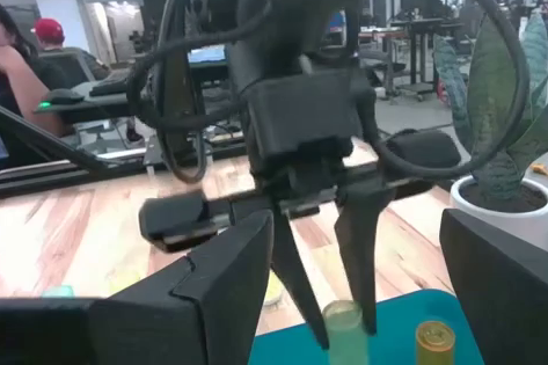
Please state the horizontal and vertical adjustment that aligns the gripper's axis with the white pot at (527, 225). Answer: Just 17.0 cm to the right and 11.5 cm down.
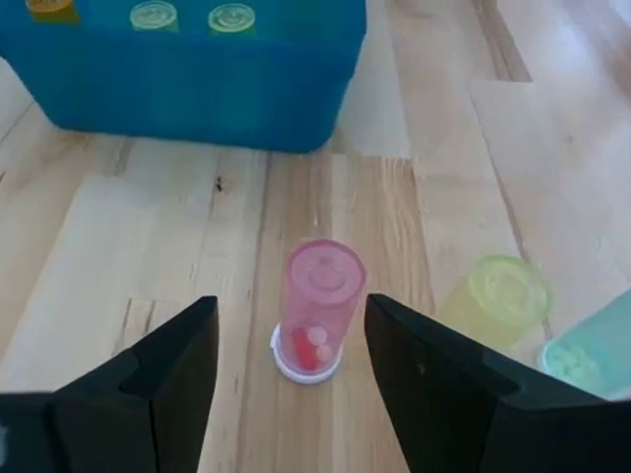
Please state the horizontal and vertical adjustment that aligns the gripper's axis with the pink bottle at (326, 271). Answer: Just 1.0 cm to the right and 0.5 cm up.
